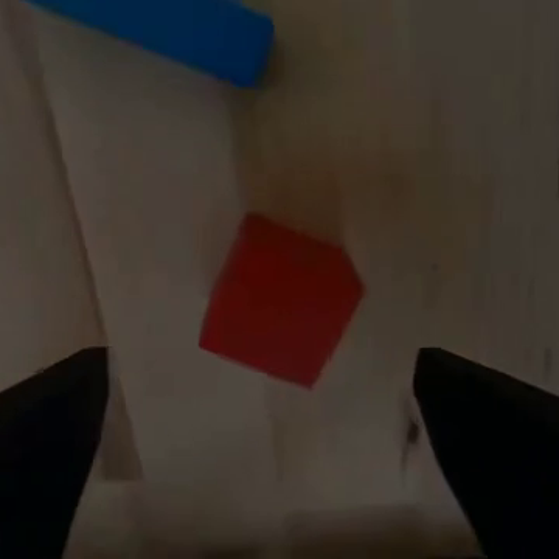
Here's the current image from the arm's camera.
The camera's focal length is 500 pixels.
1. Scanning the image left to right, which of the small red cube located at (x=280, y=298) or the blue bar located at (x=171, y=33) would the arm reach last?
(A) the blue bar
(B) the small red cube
B
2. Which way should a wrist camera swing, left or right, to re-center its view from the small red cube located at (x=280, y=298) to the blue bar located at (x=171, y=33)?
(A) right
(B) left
B
